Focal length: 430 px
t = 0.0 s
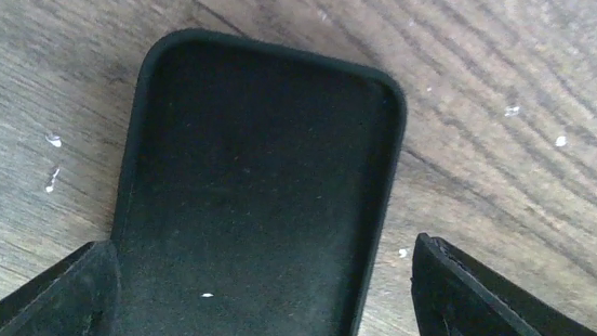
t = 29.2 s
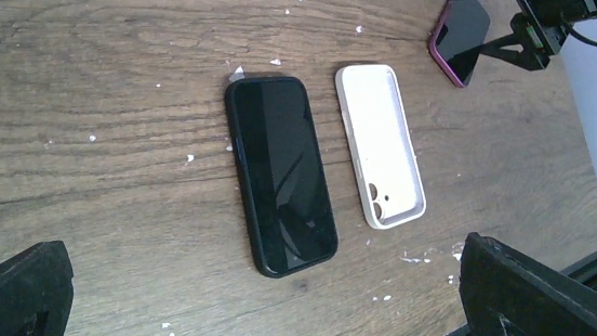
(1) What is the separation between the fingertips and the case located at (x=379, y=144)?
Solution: 33.4 cm
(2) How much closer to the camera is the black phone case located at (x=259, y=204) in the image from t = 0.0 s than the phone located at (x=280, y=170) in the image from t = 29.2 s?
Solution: 20.5 cm
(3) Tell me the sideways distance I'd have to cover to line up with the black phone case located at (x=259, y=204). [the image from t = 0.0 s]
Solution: left: 0.2 cm
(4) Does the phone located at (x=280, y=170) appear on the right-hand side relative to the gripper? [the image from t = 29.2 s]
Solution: yep
